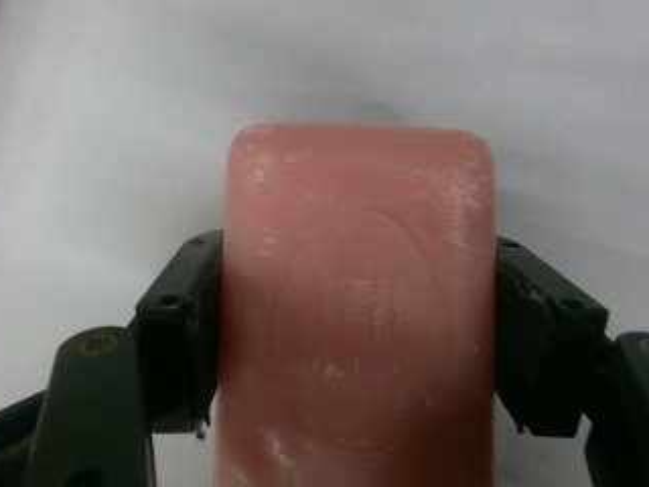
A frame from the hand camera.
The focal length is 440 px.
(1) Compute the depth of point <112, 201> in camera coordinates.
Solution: about 0.127 meters
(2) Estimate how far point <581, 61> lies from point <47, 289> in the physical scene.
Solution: about 0.169 meters
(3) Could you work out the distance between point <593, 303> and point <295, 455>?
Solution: about 0.051 meters
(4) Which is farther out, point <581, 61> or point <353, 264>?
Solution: point <581, 61>
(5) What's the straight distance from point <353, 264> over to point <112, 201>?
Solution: about 0.089 meters
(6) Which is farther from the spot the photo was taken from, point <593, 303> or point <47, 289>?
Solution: point <47, 289>
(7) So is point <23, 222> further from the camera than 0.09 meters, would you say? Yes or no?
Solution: yes
